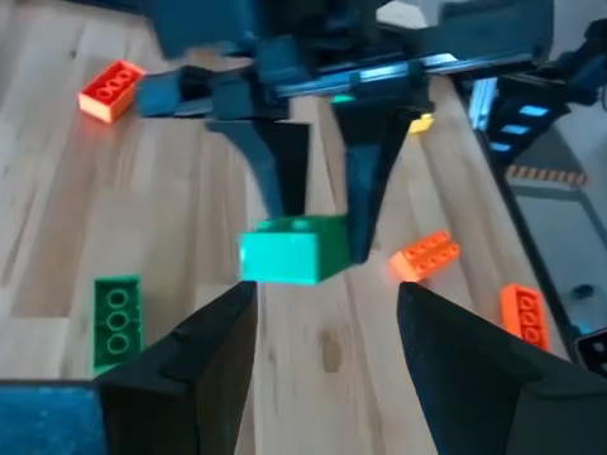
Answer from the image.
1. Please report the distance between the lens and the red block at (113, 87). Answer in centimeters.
~39.6cm
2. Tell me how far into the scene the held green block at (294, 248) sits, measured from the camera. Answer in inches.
~7.0in
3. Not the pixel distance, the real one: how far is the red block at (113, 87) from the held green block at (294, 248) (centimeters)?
~32.0cm
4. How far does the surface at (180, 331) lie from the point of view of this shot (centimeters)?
~7.5cm
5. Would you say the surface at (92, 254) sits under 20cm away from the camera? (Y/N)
N
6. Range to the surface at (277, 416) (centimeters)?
~29.9cm
